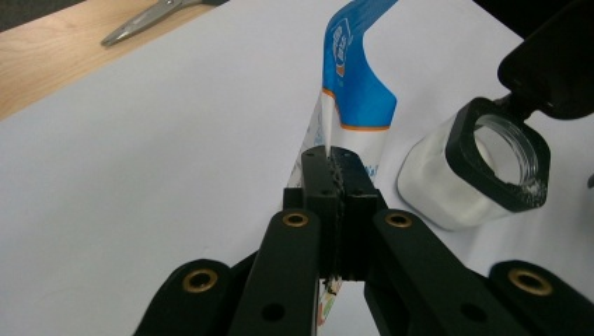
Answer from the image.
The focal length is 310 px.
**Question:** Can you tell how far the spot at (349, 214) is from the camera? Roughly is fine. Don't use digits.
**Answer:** eight centimetres

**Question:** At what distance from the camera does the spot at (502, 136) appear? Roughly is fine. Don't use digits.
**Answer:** twenty-three centimetres

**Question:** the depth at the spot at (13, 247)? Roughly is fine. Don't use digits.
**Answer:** eighteen centimetres

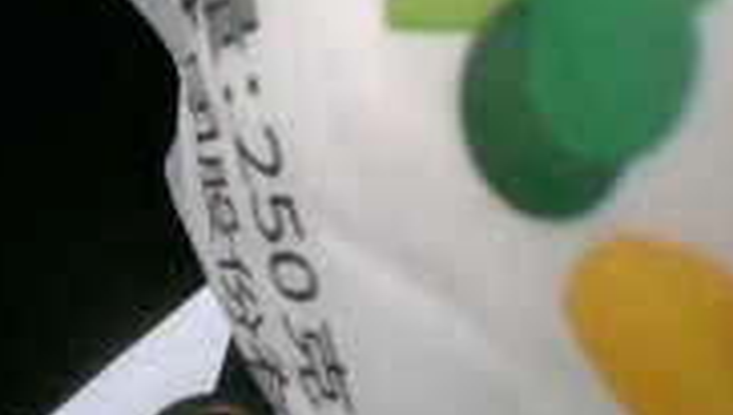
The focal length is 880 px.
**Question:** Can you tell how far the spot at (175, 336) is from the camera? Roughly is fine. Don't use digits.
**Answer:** thirty-six centimetres

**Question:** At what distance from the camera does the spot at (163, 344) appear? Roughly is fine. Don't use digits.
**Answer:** thirty-seven centimetres

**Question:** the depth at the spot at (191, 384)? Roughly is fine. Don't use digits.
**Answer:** thirty-three centimetres

